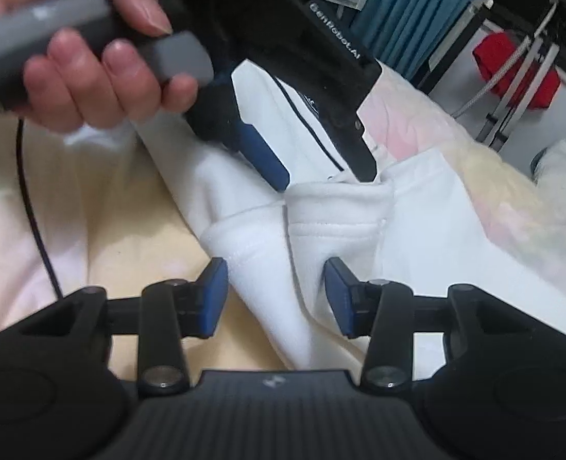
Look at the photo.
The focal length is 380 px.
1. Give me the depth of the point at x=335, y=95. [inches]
7.9 in.
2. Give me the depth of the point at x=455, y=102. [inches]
61.7 in.
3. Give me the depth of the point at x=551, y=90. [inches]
47.9 in.
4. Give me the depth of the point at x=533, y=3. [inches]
50.0 in.
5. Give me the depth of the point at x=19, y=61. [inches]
5.2 in.
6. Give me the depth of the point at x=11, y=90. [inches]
5.4 in.
